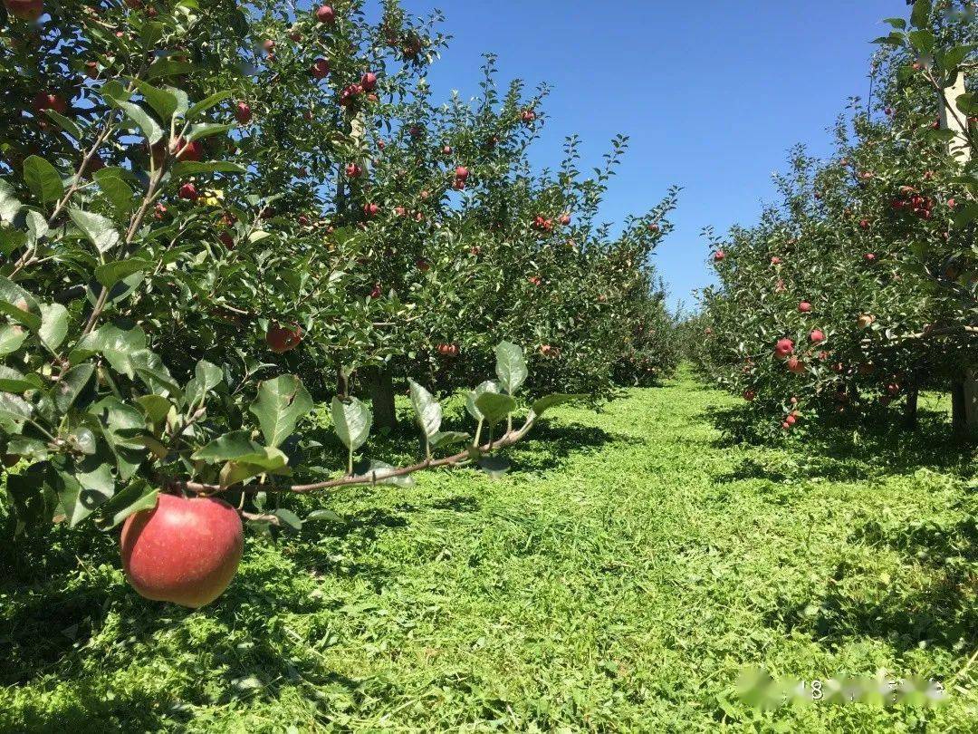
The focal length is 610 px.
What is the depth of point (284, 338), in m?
2.131
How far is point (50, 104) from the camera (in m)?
1.946
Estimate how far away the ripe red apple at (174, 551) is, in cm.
85.7
